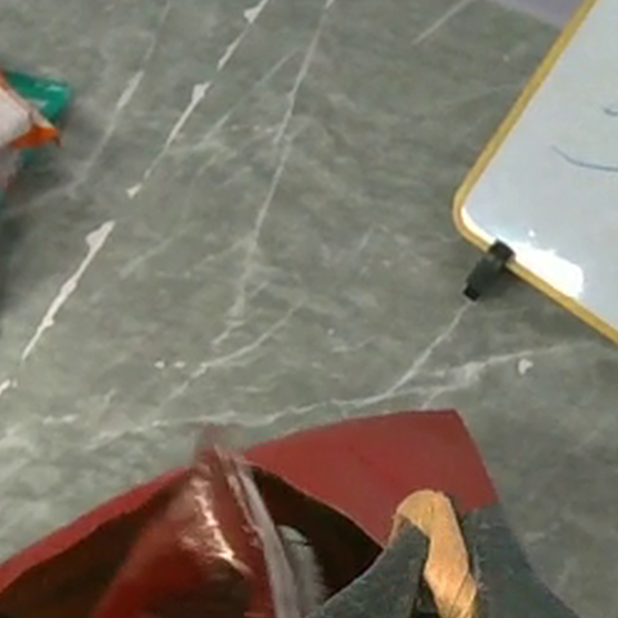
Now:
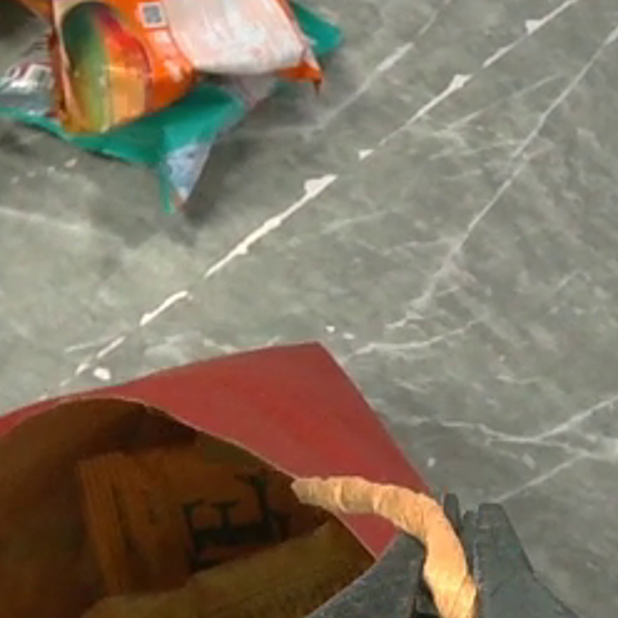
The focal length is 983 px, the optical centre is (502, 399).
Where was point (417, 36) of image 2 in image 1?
[144, 62]
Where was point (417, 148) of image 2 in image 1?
[182, 168]
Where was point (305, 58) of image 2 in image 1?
[34, 121]
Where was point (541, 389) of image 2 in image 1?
[378, 347]
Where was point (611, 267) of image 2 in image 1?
[405, 212]
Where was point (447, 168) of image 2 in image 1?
[217, 176]
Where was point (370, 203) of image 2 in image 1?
[155, 235]
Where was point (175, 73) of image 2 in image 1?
out of view
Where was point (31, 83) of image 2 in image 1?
out of view
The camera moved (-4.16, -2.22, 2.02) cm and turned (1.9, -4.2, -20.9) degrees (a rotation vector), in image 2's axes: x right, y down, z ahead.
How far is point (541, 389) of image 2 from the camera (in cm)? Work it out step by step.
Match in image 1: (378, 347)
Lens distortion: small
Corrected for the turn = (378, 347) rotated by (-1.9, 4.2, 20.9) degrees = (470, 352)
Disparity in x = 470 − 541 = -71 px
Pixels from centre = 470 − 502 = -32 px
Depth = (focal length × move right − pixels from centre × move ahead) ÷ disparity = (983 × (-4.16) − (-32) × 2.02) ÷ (-71) = (-4089.28 − (-64.64)) ÷ (-71) = -4024.64 ÷ (-71) = 56.7 cm
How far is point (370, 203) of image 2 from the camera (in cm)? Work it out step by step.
Match in image 1: (155, 235)
Lens distortion: small
Corrected for the turn = (155, 235) rotated by (-1.9, 4.2, 20.9) degrees = (307, 174)
Disparity in x = 307 − 370 = -63 px
Pixels from centre = 307 − 502 = -195 px
Depth = (focal length × move right − pixels from centre × move ahead) ÷ disparity = (983 × (-4.16) − (-195) × 2.02) ÷ (-63) = (-4089.28 − (-393.9)) ÷ (-63) = -3695.38 ÷ (-63) = 58.7 cm
